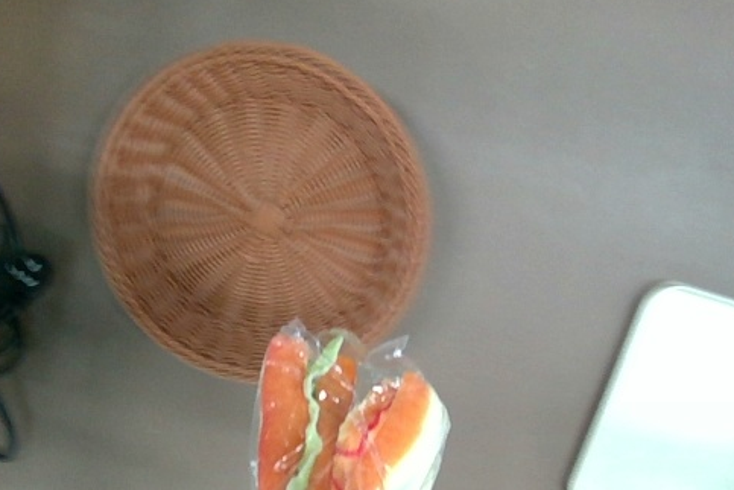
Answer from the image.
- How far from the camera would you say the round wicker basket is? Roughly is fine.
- 21 inches or so.
